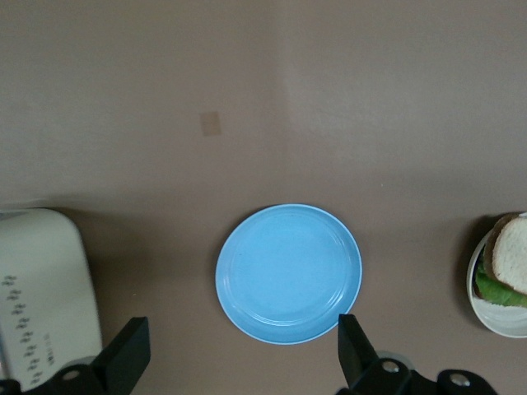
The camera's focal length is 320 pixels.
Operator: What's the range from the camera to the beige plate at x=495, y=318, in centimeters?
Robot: 48.9 centimeters.
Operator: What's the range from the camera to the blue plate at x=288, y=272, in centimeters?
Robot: 44.3 centimeters.
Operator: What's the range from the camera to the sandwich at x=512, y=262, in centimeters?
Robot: 43.9 centimeters.
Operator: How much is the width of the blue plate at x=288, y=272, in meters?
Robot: 0.201 meters.
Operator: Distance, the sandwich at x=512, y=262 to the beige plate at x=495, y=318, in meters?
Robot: 0.109 meters.
